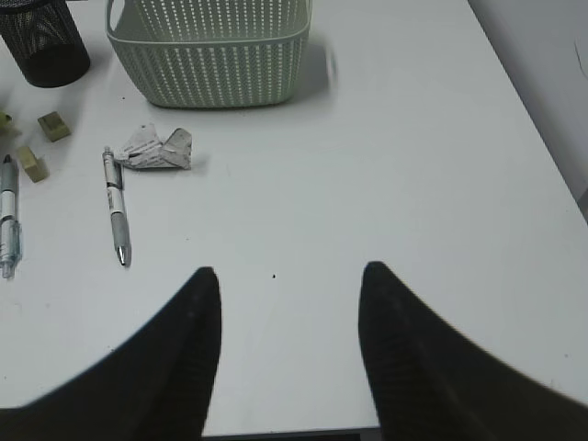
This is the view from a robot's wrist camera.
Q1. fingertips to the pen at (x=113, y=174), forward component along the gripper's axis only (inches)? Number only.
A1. 12.6

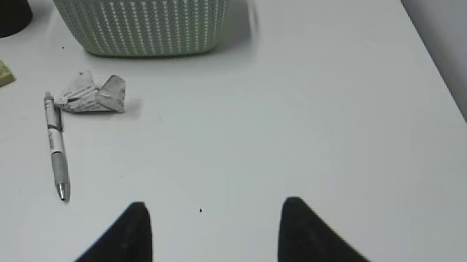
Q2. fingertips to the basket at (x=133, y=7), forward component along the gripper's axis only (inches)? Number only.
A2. 14.1

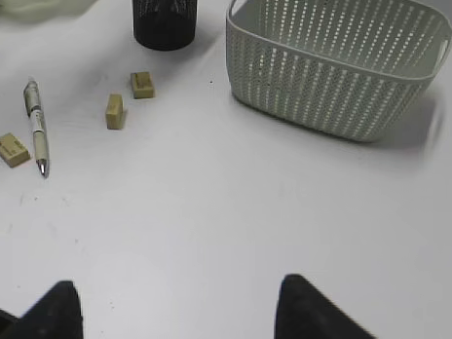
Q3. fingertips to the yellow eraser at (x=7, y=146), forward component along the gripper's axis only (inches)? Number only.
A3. 13.5

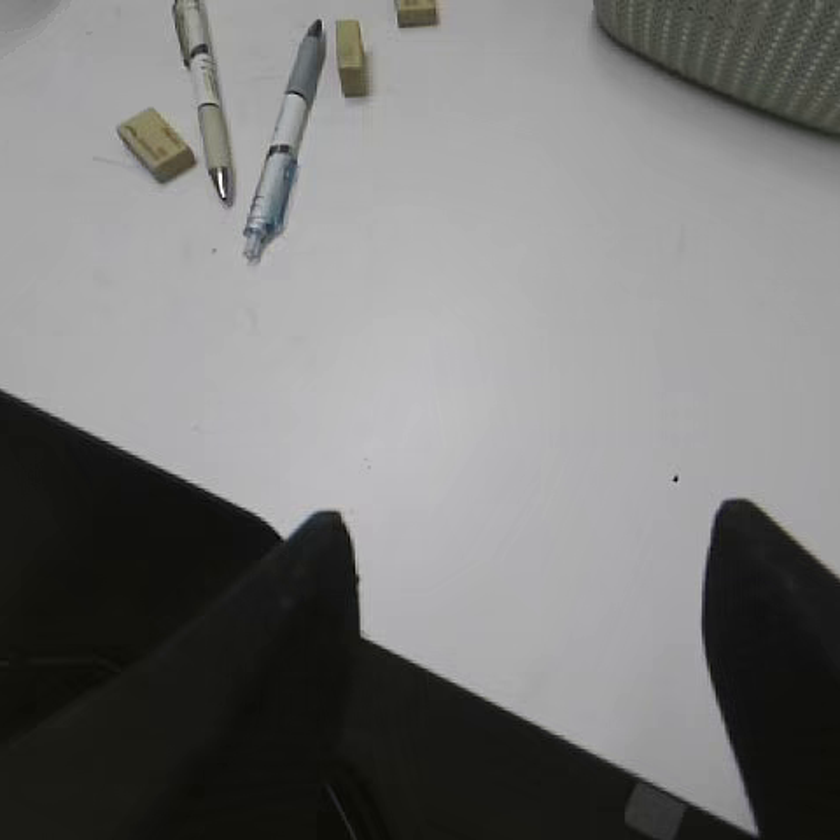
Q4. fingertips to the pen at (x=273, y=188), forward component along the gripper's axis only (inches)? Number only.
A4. 12.6

